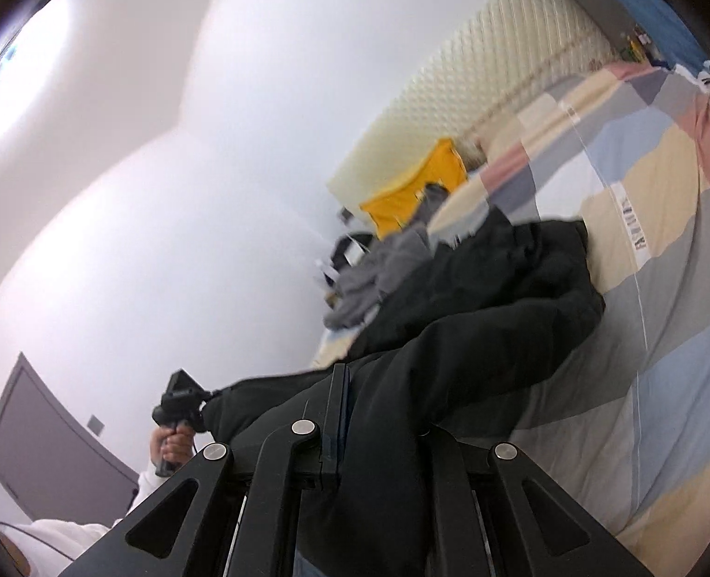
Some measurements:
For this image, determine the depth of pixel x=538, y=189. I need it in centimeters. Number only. 56.0
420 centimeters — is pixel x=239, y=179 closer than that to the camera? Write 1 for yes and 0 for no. 1
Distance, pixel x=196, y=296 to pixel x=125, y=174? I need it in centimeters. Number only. 113.4
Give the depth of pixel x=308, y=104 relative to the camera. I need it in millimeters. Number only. 1374
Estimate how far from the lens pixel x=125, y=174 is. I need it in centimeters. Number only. 142.1
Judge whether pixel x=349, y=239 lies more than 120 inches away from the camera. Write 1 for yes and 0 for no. 0
